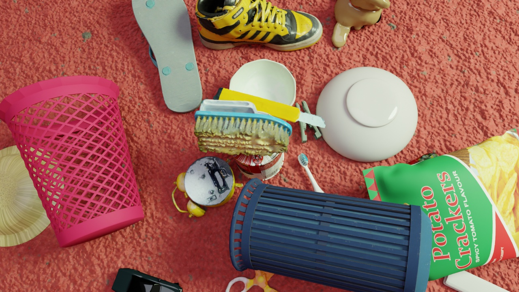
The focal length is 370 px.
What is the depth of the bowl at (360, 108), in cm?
64.0
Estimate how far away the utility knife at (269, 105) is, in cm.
61.2
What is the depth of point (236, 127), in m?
0.503
